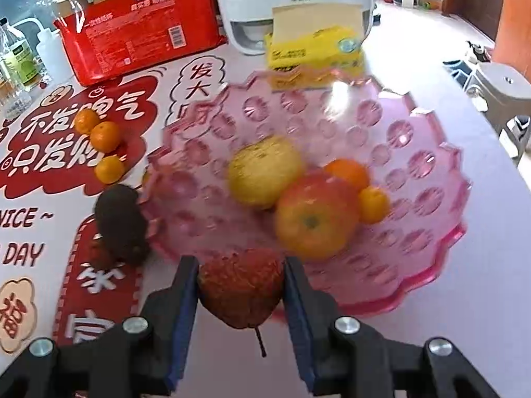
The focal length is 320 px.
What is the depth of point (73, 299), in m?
0.276
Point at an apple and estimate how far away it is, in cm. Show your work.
Pixel: (317, 212)
Opposite edges: (279, 197), (353, 234)
Size in pixels = sqrt((353 - 279)^2 + (234 - 197)^2) = 83 px
Physical size: about 6.4 cm
Depth = focal length * physical size / size in pixels = 320 * 6.4 / 83 = 24.7 cm
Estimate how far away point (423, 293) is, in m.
0.226
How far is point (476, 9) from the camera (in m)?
1.942
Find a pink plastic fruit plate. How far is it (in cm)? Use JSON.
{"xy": [358, 120], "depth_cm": 32.2}
